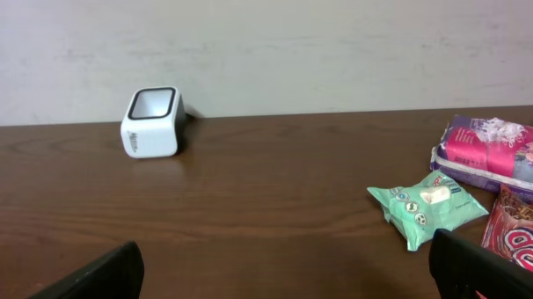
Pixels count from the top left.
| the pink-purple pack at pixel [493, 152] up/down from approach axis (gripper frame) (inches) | down: 2.8 |
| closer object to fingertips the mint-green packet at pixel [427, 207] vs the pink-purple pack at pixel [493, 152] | mint-green packet |
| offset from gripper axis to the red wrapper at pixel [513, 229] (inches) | right: 9.5, then down: 4.7 |
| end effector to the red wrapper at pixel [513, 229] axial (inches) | 6.5 |
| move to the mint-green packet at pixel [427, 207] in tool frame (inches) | right: 6.2, then down: 4.1, then forward: 7.3 |
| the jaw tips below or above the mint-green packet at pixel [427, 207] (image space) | below |
